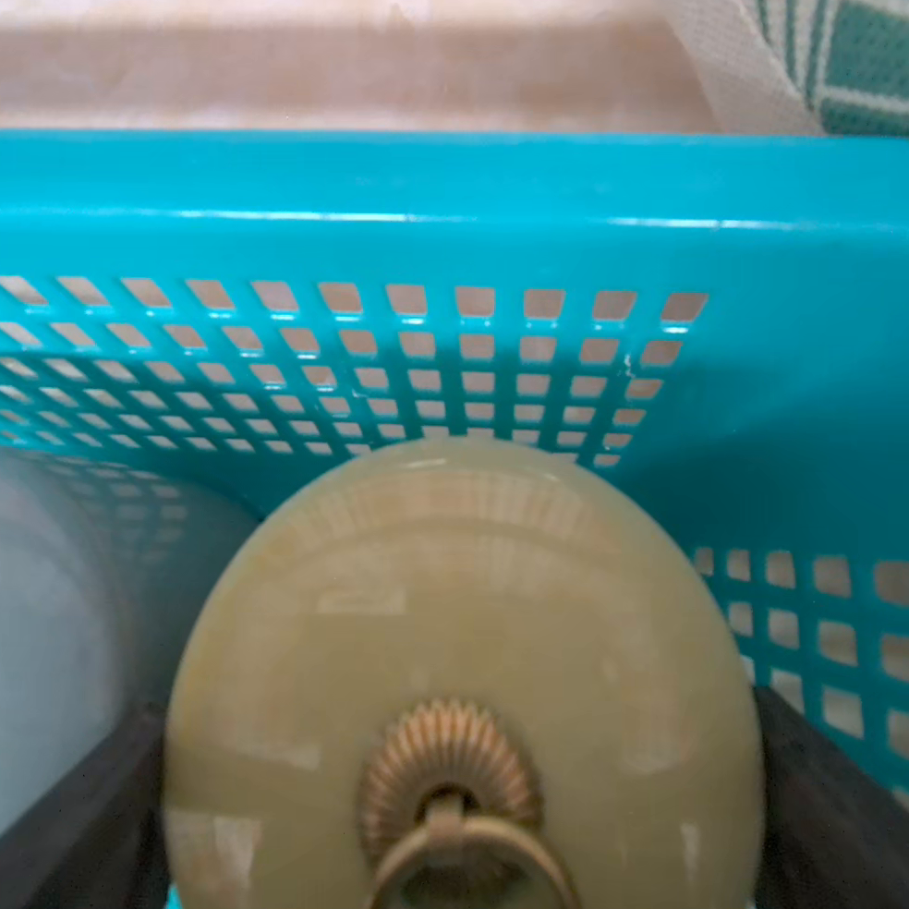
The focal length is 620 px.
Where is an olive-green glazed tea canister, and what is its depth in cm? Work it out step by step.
Position in the image: (461, 612)
Endpoints: (173, 694), (753, 694)
Size in pixels = 753 - 173 = 580 px
Real size ≈ 7.5 cm
Distance from the camera = focal length · real size / size in pixels = 620 · 7.5 / 580 = 8.0 cm
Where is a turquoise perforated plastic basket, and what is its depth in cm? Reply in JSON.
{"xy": [422, 198], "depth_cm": 8.8}
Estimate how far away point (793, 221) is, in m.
0.08
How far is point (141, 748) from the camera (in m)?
0.08
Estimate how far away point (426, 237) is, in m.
0.09
